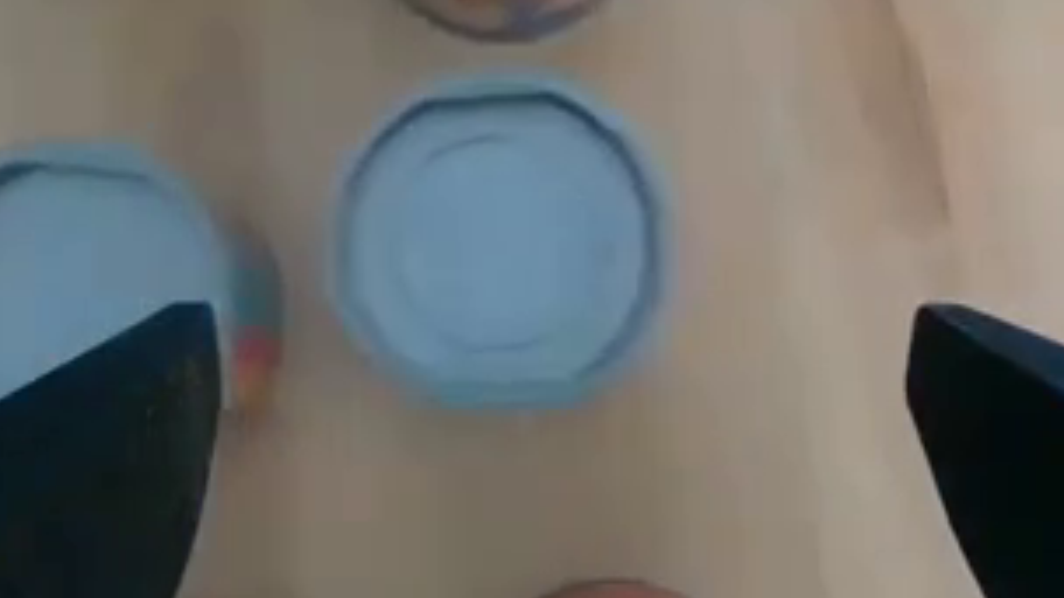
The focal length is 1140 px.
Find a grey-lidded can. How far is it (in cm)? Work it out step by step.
Pixel: (495, 243)
Edges: (334, 244), (663, 244)
Span in pixels = 663 - 334 = 329 px
Actual span ~ 6.1 cm
Distance from the camera = focal length * actual span / span in pixels = 1140 * 6.1 / 329 = 21.1 cm
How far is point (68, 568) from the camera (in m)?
0.074
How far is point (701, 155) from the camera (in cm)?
42.2
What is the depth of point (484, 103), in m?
0.218
